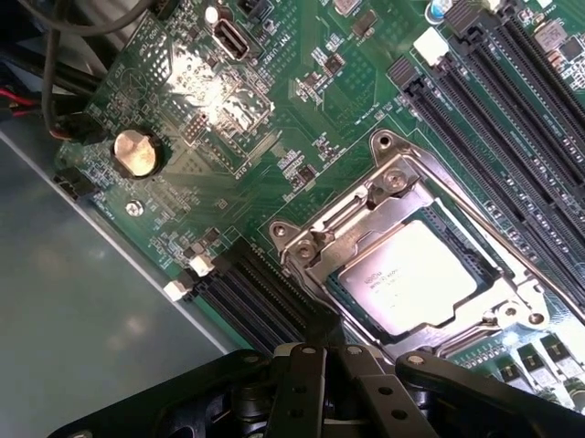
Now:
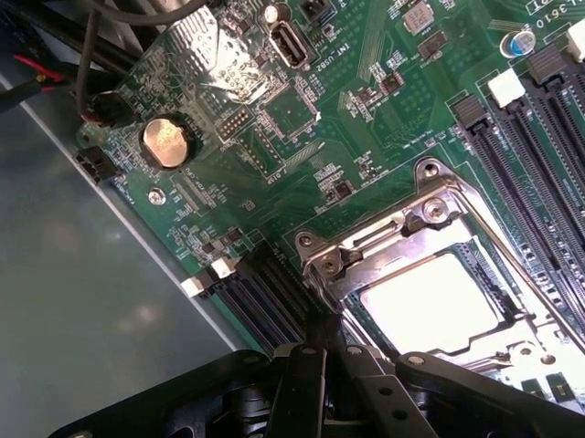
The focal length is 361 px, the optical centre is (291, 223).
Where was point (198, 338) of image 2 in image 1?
[188, 344]
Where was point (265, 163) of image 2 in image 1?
[230, 160]
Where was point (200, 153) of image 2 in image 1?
[169, 159]
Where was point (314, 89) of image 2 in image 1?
[265, 81]
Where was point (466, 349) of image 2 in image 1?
[452, 318]
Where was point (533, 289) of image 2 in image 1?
[505, 247]
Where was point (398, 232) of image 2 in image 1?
[364, 206]
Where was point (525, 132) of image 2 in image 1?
[462, 90]
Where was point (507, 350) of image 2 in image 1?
[493, 314]
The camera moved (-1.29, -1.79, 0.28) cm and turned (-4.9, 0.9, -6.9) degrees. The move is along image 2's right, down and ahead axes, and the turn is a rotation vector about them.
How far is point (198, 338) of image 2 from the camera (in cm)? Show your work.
In image 1: (188, 344)
Lens distortion: small
With the camera's turn undone = (188, 344) rotated by (4.9, -0.9, 6.9) degrees = (173, 298)
Shift in y = 298 - 338 = -40 px
Pixels from centre = 298 - 223 = 75 px
Depth = (focal length * move down - pixels from centre * move ahead) / shift = (361 * (-1.79) - 75 * 0.28) / (-40) = (-646.19 - 21) / (-40) = -667.19 / (-40) = 16.7 cm
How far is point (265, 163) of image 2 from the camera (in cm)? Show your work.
In image 1: (230, 160)
Lens distortion: small
With the camera's turn undone = (230, 160) rotated by (4.9, -0.9, 6.9) degrees = (233, 120)
Shift in y = 120 - 163 = -43 px
Pixels from centre = 120 - 223 = -103 px
Depth = (focal length * move down - pixels from centre * move ahead) / shift = (361 * (-1.79) - (-103) * 0.28) / (-43) = (-646.19 - (-28.84)) / (-43) = -617.35 / (-43) = 14.4 cm
